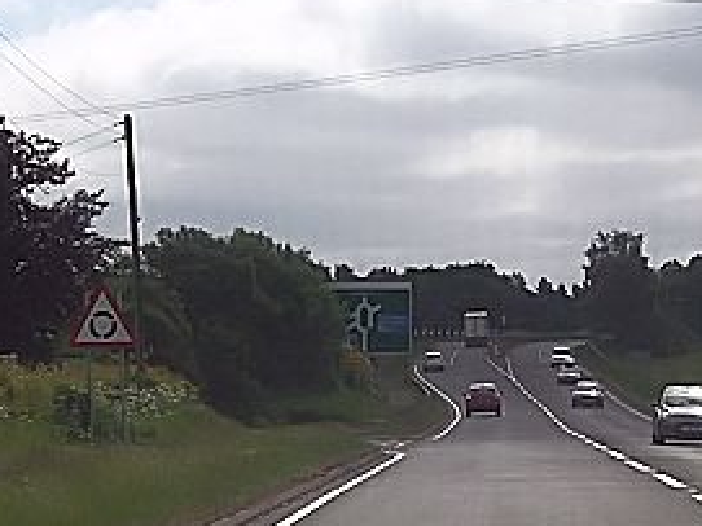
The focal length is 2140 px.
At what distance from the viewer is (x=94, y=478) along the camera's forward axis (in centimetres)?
2743

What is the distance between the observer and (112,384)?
55265 mm

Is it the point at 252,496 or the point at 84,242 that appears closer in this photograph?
the point at 252,496

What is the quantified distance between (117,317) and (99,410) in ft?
46.4

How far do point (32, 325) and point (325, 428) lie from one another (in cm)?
1588

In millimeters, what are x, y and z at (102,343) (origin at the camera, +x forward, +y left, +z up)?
(31194, 3574, -1153)

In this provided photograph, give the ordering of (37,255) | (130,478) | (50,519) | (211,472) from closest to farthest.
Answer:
(50,519) < (130,478) < (211,472) < (37,255)

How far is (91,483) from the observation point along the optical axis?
2641 centimetres

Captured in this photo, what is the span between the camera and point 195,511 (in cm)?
2700

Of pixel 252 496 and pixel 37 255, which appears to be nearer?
pixel 252 496

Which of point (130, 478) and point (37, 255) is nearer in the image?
point (130, 478)

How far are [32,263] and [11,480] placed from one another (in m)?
31.4

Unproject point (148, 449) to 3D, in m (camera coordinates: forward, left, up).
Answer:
(39.11, 3.64, -3.36)

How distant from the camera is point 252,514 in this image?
91.9 feet

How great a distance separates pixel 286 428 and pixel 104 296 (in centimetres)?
3624

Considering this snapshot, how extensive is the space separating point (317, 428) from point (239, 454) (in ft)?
95.1

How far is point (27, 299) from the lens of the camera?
57769mm

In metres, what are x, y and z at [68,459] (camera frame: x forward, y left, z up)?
(31.56, 4.09, -2.86)

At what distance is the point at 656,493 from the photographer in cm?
3064

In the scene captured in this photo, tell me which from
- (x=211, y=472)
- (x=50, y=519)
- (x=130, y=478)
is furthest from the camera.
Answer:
(x=211, y=472)

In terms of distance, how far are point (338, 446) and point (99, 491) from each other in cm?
2917

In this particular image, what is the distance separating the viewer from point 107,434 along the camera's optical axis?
4330cm

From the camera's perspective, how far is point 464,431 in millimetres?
77999
